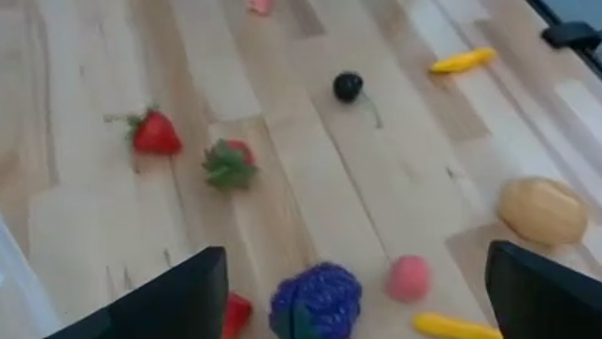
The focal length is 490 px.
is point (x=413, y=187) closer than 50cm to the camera Yes
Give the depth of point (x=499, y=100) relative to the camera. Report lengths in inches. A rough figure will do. 17in from the camera.
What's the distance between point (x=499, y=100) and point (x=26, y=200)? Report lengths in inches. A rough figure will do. Just about 15in.
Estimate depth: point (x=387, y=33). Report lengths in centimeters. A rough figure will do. Its depth is about 47cm.
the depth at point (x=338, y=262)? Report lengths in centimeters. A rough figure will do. I'd say 32cm.
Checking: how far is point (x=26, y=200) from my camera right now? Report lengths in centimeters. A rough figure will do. Estimated at 33cm.
